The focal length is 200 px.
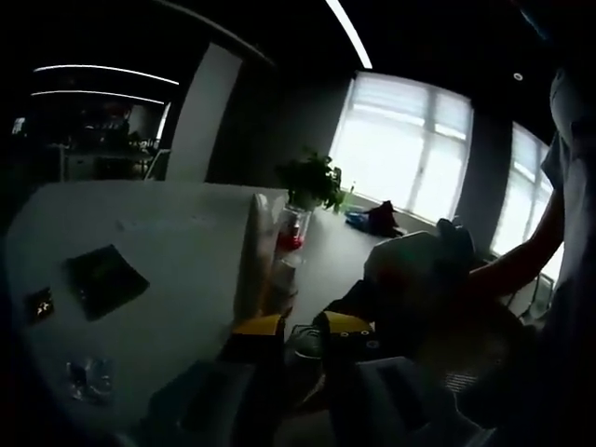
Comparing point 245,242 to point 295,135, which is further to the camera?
point 295,135

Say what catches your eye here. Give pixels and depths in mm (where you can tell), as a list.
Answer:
- dark packet (103, 277)
- potted plant (310, 182): 1010 mm
- tall tubes (256, 248): 195 mm
- table (168, 251): 332 mm
- clear cap (304, 341)

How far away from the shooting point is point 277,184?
9.599ft

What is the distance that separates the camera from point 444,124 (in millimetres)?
1829

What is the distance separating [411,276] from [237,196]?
1.012 metres

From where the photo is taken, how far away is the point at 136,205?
1.546 feet

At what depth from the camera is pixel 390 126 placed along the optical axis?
2.197 meters

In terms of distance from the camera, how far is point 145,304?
0.193 metres

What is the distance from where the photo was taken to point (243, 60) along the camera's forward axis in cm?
229.3

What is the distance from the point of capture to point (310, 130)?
2637mm

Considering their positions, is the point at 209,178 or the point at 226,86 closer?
the point at 226,86

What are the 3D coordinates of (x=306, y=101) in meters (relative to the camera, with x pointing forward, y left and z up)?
(2.609, -0.068, 1.854)

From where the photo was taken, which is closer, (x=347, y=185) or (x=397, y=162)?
(x=397, y=162)

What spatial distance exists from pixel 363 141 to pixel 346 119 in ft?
1.359

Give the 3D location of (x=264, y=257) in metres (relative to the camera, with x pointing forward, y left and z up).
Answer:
(0.207, 0.040, -0.037)

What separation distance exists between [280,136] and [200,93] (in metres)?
1.433

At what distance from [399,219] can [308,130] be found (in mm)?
1754

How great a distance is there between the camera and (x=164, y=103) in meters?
3.704
